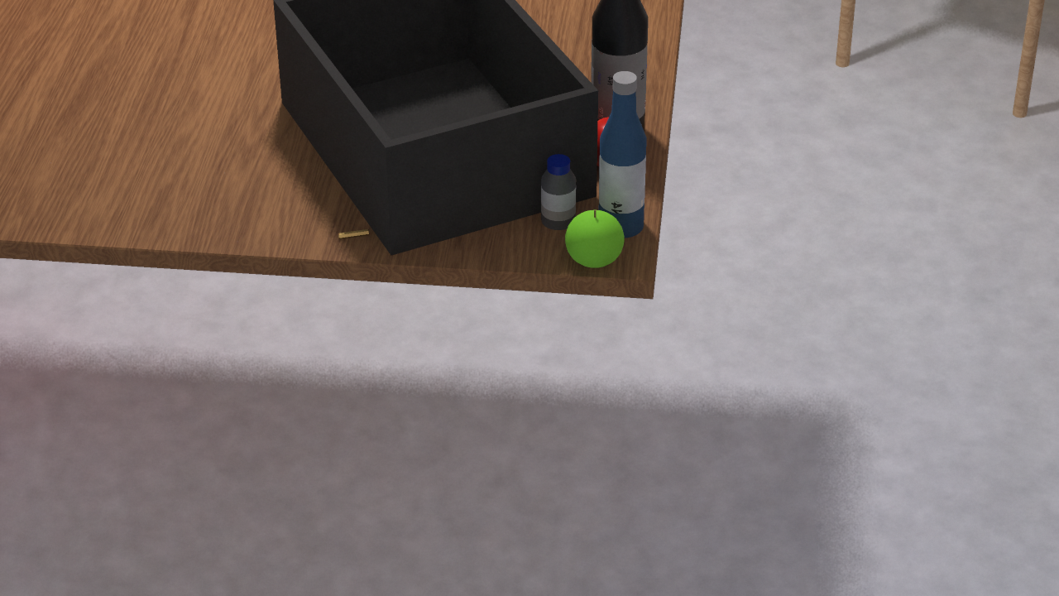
| the bottle at (623, 158) depth from viewpoint | 2.93 m |
| the point at (1001, 246) depth from viewpoint | 4.20 m |
| the point at (558, 38) depth from viewpoint | 3.40 m |
| the point at (144, 225) depth from viewpoint | 3.04 m |
| the point at (979, 314) depth from viewpoint | 4.05 m |
